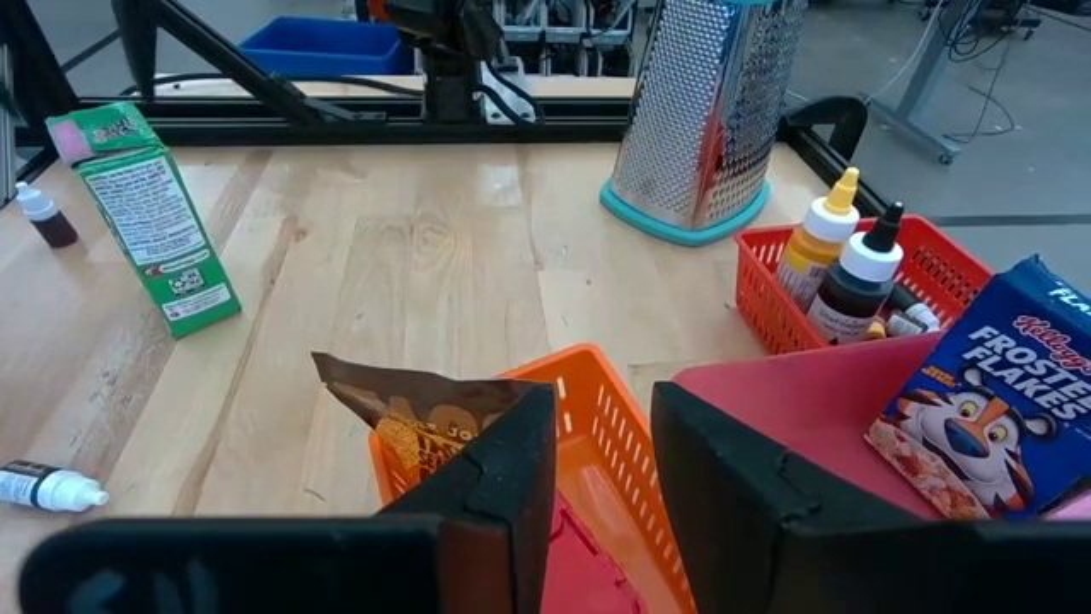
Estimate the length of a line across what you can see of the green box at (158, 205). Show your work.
True size ≈ 4.1 cm
Opposite edges: (114, 233), (184, 190)
Size in the image = √((184 − 114)² + (233 − 190)²) = 82 px
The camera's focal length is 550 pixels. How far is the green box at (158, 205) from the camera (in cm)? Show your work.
Depth = focal length × true size ÷ size in the image = 550 × 4.1 ÷ 82 = 27.5 cm
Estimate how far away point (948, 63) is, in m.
2.512
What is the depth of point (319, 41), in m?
2.100
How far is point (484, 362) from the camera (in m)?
0.348
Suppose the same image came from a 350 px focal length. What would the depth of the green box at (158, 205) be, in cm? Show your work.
Depth = focal length × true size ÷ size in the image = 350 × 4.1 ÷ 82 = 17.5 cm
